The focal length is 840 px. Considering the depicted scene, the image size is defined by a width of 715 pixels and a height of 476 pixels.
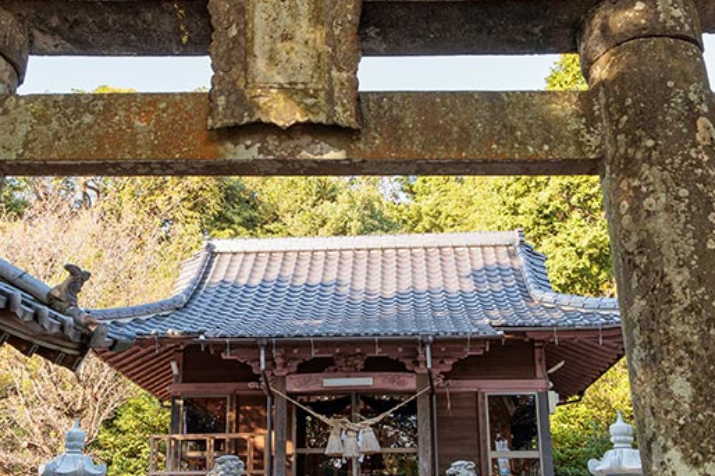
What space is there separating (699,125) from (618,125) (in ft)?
0.90

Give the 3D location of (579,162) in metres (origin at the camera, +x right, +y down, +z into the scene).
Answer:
(0.85, -0.29, 3.29)

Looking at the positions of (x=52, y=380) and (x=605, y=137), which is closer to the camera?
(x=605, y=137)

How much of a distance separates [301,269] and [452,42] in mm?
12934

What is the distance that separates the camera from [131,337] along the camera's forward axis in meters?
6.56

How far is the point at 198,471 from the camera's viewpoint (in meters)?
12.3

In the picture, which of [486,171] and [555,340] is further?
[555,340]

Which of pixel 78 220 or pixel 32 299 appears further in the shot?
pixel 78 220

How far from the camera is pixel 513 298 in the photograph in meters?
13.7

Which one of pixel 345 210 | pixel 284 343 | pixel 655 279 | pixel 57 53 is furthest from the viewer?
pixel 345 210

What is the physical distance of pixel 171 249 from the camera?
22891 millimetres

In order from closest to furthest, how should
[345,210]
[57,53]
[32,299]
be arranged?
[57,53] → [32,299] → [345,210]

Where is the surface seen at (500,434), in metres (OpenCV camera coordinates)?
(2.21, 3.07, 13.27)

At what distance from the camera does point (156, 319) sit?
12923mm

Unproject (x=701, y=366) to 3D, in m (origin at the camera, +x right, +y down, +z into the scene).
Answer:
(1.12, 0.42, 2.83)

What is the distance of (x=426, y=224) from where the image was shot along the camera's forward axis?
31025 millimetres

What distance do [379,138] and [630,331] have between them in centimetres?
114

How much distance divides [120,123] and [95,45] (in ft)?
2.01

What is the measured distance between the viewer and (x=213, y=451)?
13.3 metres

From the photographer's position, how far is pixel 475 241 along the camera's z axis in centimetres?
1682

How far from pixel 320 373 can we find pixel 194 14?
971 cm

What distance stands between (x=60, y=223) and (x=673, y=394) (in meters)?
19.1

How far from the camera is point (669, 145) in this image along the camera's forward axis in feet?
10.1
